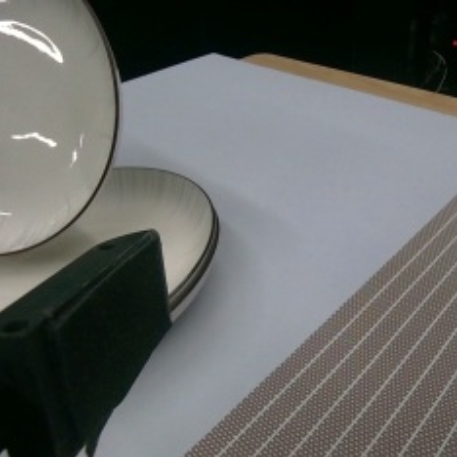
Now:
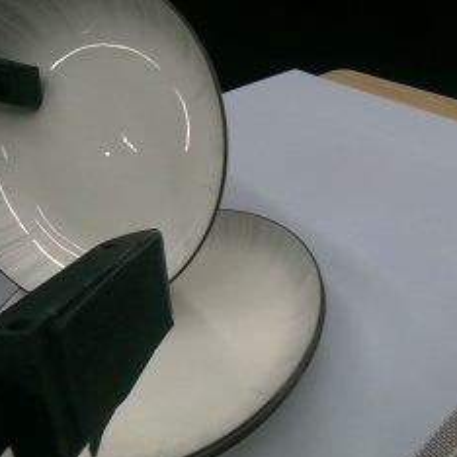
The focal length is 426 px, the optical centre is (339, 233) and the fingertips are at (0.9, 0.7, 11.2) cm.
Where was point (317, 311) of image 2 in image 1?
[207, 240]
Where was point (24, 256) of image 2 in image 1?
out of view
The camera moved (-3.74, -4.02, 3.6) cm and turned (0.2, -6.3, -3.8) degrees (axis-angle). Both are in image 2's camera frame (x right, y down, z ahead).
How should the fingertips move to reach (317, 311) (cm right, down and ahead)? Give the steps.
Match in image 1: (207, 240)
Lens distortion: small
Corrected for the turn = (207, 240) rotated by (-0.2, 6.3, 3.8) degrees = (257, 234)
Parallax in y = 234 - 311 = -77 px
Pixels from centre = 234 - 233 = 1 px
Depth = (focal length × move down - pixels from centre × move ahead) / parallax = (426 × (-4.02) - 1 × 3.6) / (-77) = (-1712.52 - 3.6) / (-77) = -1716.12 / (-77) = 22.3 cm
Right of the camera = (x - centre x) × depth / focal length = (317 - 339) × 22.3 / 426 = -1.2 cm
Down from the camera = (y - centre y) × depth / focal length = (311 - 233) × 22.3 / 426 = 4.1 cm
From the fingertips = (right, down, depth) - fingertips = (-1.2, 4.1, 22.3) - (0.9, 0.7, 11.2) = (-2.1, 3.4, 11.1) cm
If I closed now, would that point be between the fingertips? no
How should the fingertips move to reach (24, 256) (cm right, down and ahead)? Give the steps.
Match in image 1: out of view, so can't triangulate
Estimated depth ≈ 24.7 cm
Right of the camera ≈ -18.5 cm
Down from the camera ≈ 1.3 cm
From the fingertips = (right, down, depth) - fingertips = (-18.5, 1.3, 24.7) - (0.9, 0.7, 11.2) = (-19.4, 0.6, 13.5) cm
If I closed now, would that point be between the fingertips? no
